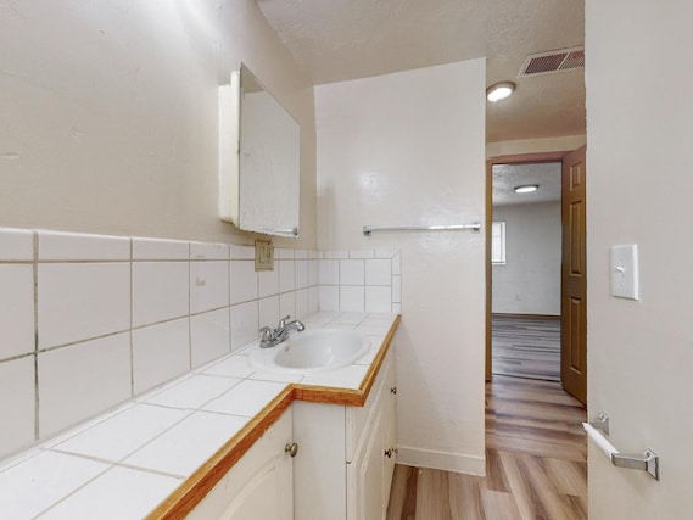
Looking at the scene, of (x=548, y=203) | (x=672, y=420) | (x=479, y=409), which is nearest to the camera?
(x=672, y=420)

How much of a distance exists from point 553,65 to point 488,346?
7.04 feet

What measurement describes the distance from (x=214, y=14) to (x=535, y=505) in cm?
239

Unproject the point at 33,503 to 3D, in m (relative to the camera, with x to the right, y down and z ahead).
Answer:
(-0.40, 0.31, 0.38)

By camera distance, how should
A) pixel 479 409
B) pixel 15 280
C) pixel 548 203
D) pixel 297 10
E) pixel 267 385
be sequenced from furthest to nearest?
pixel 548 203 > pixel 479 409 > pixel 297 10 > pixel 267 385 > pixel 15 280

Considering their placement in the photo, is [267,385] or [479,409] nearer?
[267,385]

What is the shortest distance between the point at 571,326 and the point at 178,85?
2999mm

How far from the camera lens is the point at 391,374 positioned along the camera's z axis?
4.45 ft

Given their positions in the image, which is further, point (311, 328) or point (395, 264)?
point (395, 264)

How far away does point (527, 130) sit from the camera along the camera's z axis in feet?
7.25

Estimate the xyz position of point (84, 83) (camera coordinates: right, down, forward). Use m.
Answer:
(-0.53, -0.36, 0.60)

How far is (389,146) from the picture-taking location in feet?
5.29

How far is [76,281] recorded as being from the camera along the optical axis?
1.84 feet

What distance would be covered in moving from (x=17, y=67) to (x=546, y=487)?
2.30 m

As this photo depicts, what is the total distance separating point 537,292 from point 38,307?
6053mm

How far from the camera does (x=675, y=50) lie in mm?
396

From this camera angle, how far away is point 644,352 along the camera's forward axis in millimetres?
465

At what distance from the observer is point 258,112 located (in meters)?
1.06

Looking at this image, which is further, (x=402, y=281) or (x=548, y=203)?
(x=548, y=203)

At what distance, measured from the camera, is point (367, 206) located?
5.44ft

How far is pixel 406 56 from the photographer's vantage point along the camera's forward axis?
1.45 meters

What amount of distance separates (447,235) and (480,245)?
18 cm

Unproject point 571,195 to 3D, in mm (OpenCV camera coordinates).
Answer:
(1919, -548, 2210)
